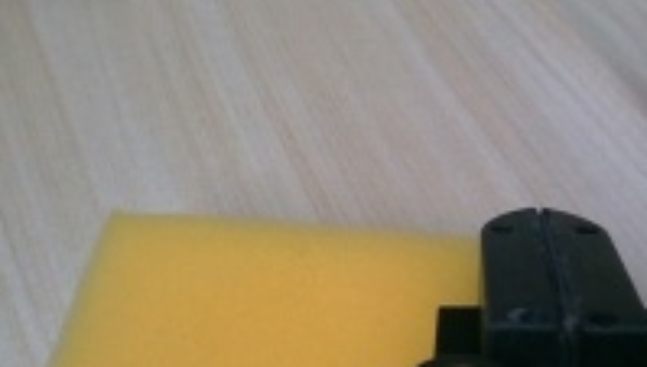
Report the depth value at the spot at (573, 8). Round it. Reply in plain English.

Approximately 6 inches.

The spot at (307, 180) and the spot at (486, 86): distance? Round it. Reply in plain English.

Straight line: 2 inches.

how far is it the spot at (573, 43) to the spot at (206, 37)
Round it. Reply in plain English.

Around 4 inches.

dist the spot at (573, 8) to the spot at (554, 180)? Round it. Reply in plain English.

Around 2 inches.

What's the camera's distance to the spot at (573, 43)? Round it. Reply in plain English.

Its depth is about 6 inches.

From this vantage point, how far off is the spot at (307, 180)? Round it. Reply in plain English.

6 inches or so.

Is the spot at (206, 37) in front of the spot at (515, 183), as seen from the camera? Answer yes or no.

no

